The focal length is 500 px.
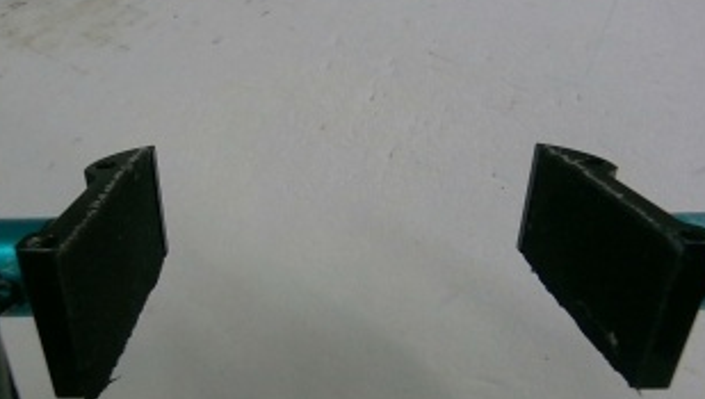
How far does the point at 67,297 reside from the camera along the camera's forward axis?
0.07m

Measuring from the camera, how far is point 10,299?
7.0cm

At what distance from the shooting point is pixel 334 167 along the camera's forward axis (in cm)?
18.0

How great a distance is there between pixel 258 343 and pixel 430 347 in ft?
0.15

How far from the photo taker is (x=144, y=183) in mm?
98

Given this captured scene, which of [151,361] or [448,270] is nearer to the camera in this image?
[151,361]

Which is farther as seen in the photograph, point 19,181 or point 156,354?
point 19,181

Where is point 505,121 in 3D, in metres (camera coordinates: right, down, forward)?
(0.060, -0.031, 0.205)

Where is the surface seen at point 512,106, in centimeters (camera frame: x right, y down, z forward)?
(6.5, -3.8, 21.1)

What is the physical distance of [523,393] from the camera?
13.4cm

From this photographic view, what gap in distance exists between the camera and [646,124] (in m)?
0.21

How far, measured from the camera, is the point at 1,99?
0.19 m

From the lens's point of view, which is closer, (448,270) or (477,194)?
(448,270)

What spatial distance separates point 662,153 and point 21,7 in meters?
0.30

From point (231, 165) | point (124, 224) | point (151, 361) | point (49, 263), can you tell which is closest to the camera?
point (49, 263)

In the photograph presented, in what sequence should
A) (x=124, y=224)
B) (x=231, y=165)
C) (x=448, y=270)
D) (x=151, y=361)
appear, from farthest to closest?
(x=231, y=165) > (x=448, y=270) > (x=151, y=361) > (x=124, y=224)

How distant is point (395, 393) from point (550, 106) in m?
0.14

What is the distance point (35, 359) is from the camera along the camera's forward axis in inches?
4.91

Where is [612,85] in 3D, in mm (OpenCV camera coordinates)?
(111, -49, 226)

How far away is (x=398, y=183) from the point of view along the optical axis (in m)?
0.18

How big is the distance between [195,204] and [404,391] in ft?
0.29

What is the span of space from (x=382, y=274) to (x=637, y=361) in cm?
8.1
